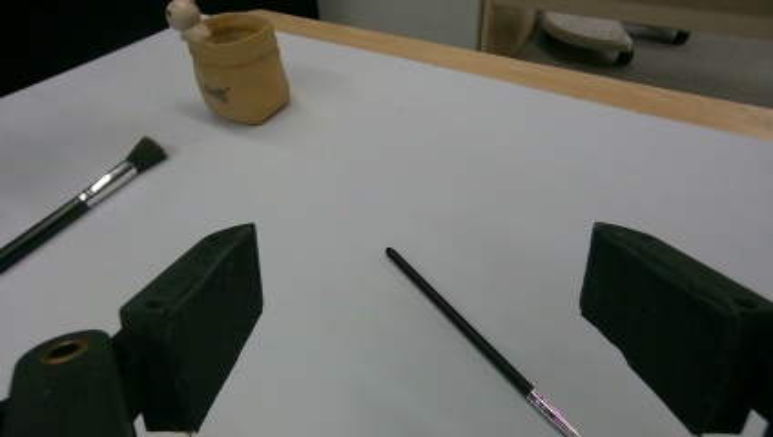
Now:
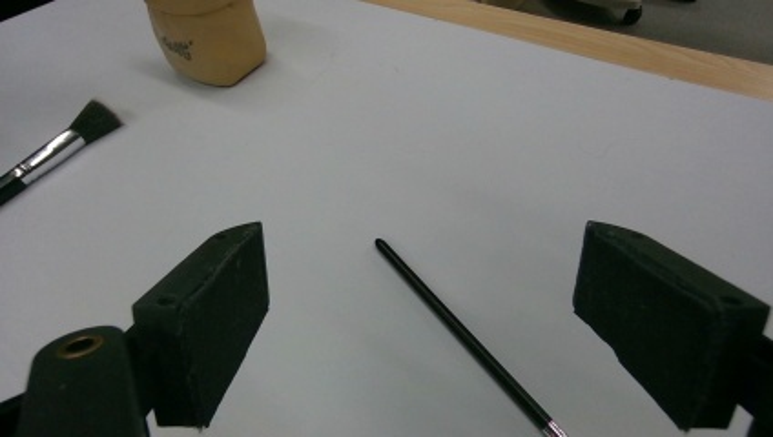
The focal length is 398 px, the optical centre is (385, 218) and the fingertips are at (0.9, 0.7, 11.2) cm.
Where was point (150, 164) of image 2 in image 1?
[192, 189]
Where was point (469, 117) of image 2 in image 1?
[467, 147]
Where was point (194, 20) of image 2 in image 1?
[232, 71]
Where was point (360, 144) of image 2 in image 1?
[371, 171]
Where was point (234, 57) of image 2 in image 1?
[263, 100]
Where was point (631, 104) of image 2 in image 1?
[607, 135]
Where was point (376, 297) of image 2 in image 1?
[387, 296]
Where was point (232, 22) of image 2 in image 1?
[263, 72]
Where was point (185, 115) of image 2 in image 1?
[220, 149]
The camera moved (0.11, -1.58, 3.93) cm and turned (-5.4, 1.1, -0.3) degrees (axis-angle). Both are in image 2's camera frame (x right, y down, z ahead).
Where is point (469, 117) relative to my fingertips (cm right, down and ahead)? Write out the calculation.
Same point in image 1: (467, 147)
Lens distortion: small
Without the rotation = (467, 147) rotated by (5.4, -1.1, 0.3) degrees = (461, 108)
Disparity in y = 108 - 117 = -9 px, too small to triangulate
Depth ~ 27.8 cm
Right of the camera = (x - centre x) * depth / focal length = (469 - 385) * 27.8 / 398 = 5.9 cm
Down from the camera = (y - centre y) * depth / focal length = (117 - 218) * 27.8 / 398 = -7.1 cm
Offset = (right, down, depth) - fingertips = (5.9, -7.1, 27.8) - (0.9, 0.7, 11.2) = (5.0, -7.8, 16.6) cm
Would closing now pinch that exact spot? no
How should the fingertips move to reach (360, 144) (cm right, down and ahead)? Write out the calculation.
Same point in image 1: (371, 171)
Lens distortion: small, but the point shifts too little to triangulate reliably
Depth ~ 26.6 cm
Right of the camera = (x - centre x) * depth / focal length = (360 - 385) * 26.6 / 398 = -1.7 cm
Down from the camera = (y - centre y) * depth / focal length = (144 - 218) * 26.6 / 398 = -4.9 cm
Offset = (right, down, depth) - fingertips = (-1.7, -4.9, 26.6) - (0.9, 0.7, 11.2) = (-2.6, -5.6, 15.4) cm
Would closing now pinch that exact spot? no
